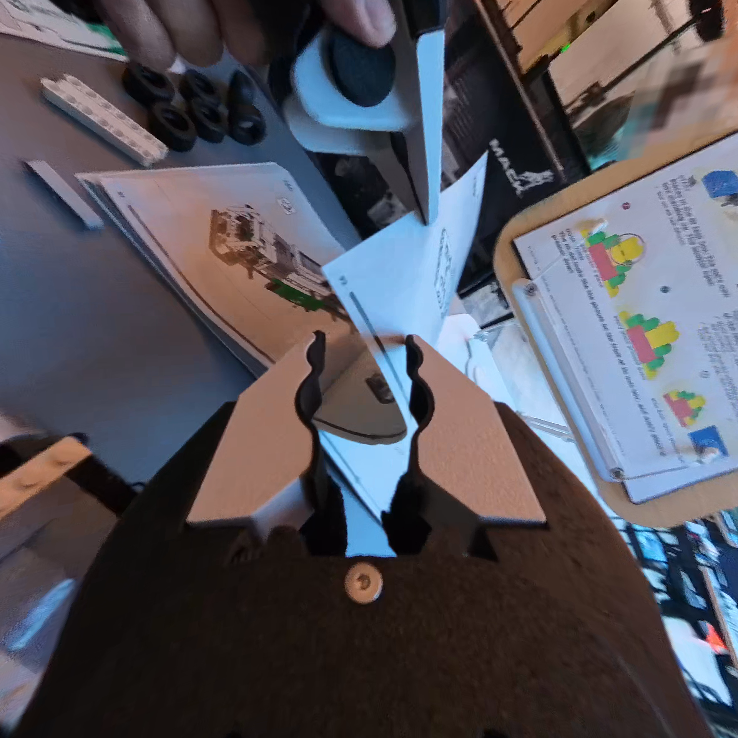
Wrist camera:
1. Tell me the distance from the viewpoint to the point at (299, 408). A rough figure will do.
Roughly 0.09 meters.
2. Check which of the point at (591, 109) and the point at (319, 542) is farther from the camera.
The point at (591, 109).
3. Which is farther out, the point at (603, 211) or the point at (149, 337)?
The point at (603, 211).
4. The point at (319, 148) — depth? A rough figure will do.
Roughly 0.14 meters.
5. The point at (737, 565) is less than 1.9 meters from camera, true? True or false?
False.
